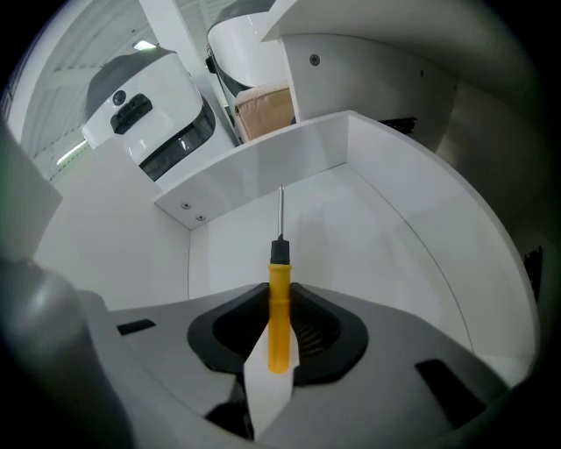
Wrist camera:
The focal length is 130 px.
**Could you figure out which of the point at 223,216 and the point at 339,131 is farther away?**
the point at 223,216

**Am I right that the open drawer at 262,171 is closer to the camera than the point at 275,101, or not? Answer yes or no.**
yes

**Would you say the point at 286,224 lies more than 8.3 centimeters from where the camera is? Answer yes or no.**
yes

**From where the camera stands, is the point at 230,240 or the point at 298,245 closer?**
the point at 298,245

